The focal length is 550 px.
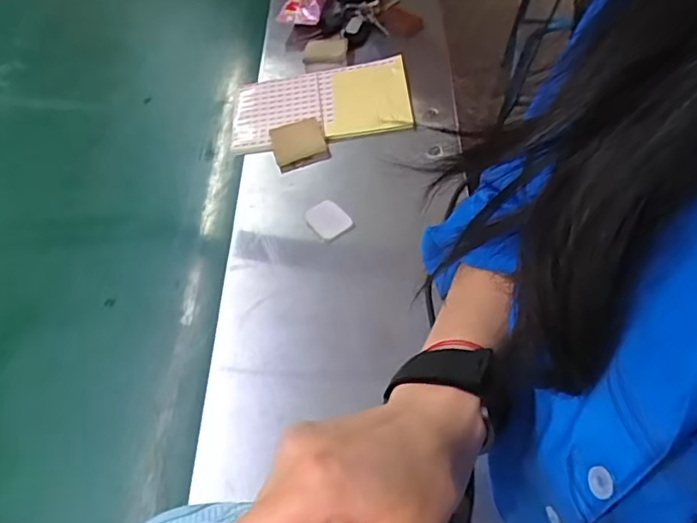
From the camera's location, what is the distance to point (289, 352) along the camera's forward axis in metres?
0.484

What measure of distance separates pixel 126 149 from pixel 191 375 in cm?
35.4

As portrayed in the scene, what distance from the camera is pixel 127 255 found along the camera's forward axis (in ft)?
2.015

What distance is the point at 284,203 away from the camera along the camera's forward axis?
0.578 metres

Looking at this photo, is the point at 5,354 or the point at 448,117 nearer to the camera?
the point at 5,354

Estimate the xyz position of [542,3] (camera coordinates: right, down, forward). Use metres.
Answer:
(0.532, -0.707, 1.508)

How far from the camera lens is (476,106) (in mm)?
1622

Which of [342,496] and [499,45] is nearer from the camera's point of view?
[342,496]

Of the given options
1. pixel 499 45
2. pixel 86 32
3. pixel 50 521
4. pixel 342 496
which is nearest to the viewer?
pixel 342 496

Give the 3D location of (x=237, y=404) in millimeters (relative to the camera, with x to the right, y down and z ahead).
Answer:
(-92, 119, 462)

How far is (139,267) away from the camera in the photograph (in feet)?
1.957

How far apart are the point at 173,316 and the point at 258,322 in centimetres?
10.4

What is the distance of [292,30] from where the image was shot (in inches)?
29.16

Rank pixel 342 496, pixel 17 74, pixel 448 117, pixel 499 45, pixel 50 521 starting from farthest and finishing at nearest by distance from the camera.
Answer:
pixel 499 45
pixel 17 74
pixel 448 117
pixel 50 521
pixel 342 496

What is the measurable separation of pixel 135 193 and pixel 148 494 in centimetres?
35.9

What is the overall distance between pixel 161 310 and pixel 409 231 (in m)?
0.261

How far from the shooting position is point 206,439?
0.448m

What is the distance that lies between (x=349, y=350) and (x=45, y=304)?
0.315 metres

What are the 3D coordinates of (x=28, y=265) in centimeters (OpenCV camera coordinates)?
(-33.3, 0.4, 58.2)

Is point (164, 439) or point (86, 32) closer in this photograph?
point (164, 439)

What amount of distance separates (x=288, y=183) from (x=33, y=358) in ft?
0.988

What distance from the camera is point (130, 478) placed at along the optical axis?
462mm

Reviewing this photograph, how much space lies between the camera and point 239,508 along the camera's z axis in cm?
37.6
